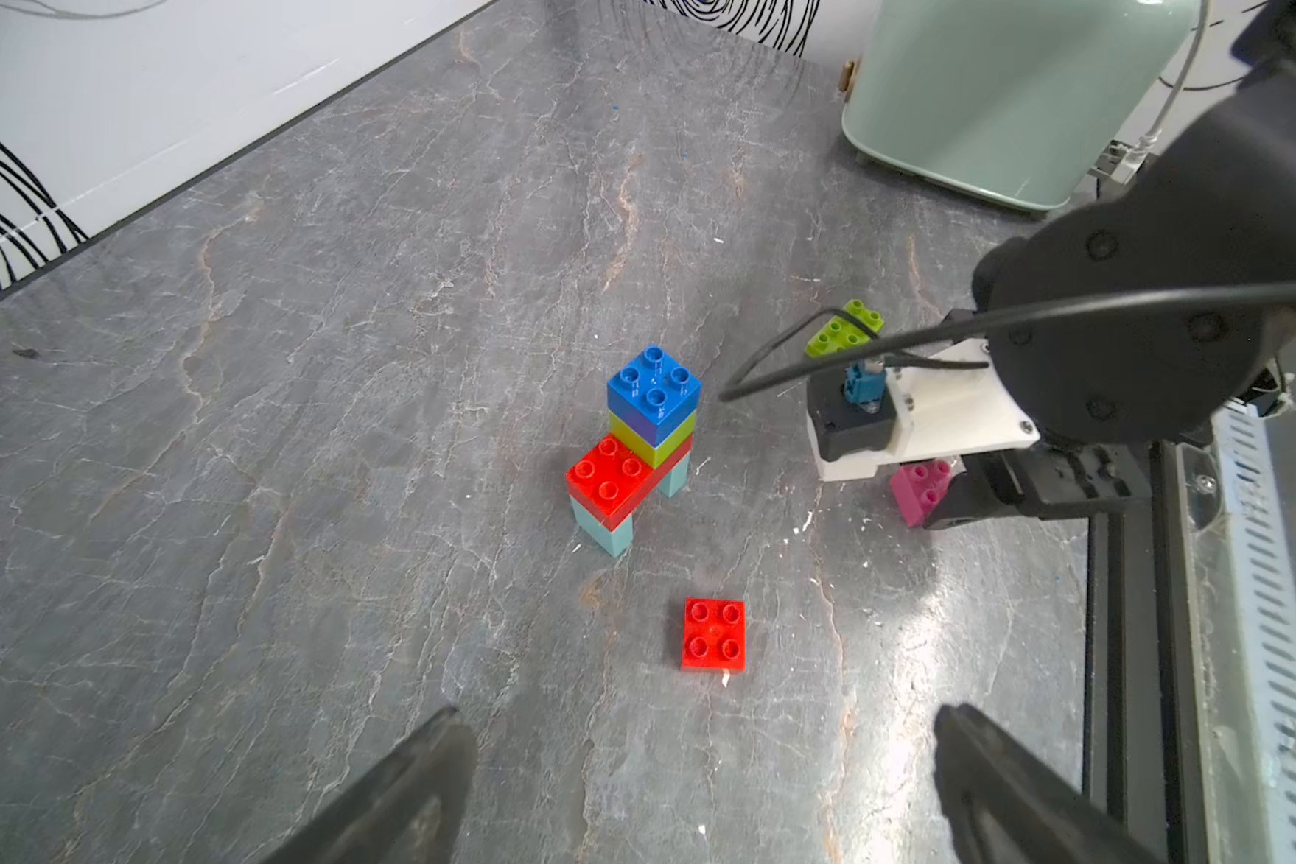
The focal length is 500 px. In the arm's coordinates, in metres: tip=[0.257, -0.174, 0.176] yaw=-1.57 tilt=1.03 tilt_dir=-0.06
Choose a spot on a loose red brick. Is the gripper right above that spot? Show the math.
Loose red brick: at (712, 634)
Spot straight below the gripper: (666, 753)
Gap right in the picture ≈ 0.021 m
Gap up in the picture ≈ 0.048 m
Picture right, in the arm's axes = (cos(yaw), sin(yaw)) = (cos(-1.57), sin(-1.57)) = (0.001, -1.000)
Picture up, in the arm's axes = (-sin(yaw), cos(yaw)) = (1.000, 0.001)
Move = gap right × picture right + gap up × picture up = 0.021 × (0.001, -1.000) + 0.048 × (1.000, 0.001) = (0.048, -0.021) m
Goal = tip + move = (0.257, -0.174) + (0.048, -0.021) = (0.305, -0.195) m
Distance to move = √(0.048² + (-0.021)²) = 0.052 m
Lined up (within 0.02 m)? 0.052 ≥ 0.02, so no
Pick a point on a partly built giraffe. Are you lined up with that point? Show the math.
Partly built giraffe: at (634, 451)
Spot straight below the gripper: (666, 753)
Gap right in the picture ≈ -0.023 m
Gap up in the picture ≈ 0.122 m
Picture right, in the arm's axes = (cos(yaw), sin(yaw)) = (cos(-1.57), sin(-1.57)) = (0.001, -1.000)
Picture up, in the arm's axes = (-sin(yaw), cos(yaw)) = (1.000, 0.001)
Move = gap right × picture right + gap up × picture up = -0.023 × (0.001, -1.000) + 0.122 × (1.000, 0.001) = (0.122, 0.023) m
Goal = tip + move = (0.257, -0.174) + (0.122, 0.023) = (0.379, -0.151) m
Distance to move = √(0.122² + 0.023²) = 0.124 m
Lined up (within 0.02 m)? 0.124 ≥ 0.02, so no
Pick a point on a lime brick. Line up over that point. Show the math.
Lime brick: at (841, 329)
Spot straight below the gripper: (666, 753)
Gap right in the picture ≈ 0.122 m
Gap up in the picture ≈ 0.260 m
Picture right, in the arm's axes = (cos(yaw), sin(yaw)) = (cos(-1.57), sin(-1.57)) = (0.001, -1.000)
Picture up, in the arm's axes = (-sin(yaw), cos(yaw)) = (1.000, 0.001)
Move = gap right × picture right + gap up × picture up = 0.122 × (0.001, -1.000) + 0.260 × (1.000, 0.001) = (0.260, -0.122) m
Goal = tip + move = (0.257, -0.174) + (0.260, -0.122) = (0.517, -0.296) m
Distance to move = √(0.260² + (-0.122)²) = 0.287 m
Lined up before moving (within 0.02 m)? 0.287 ≥ 0.02, so no
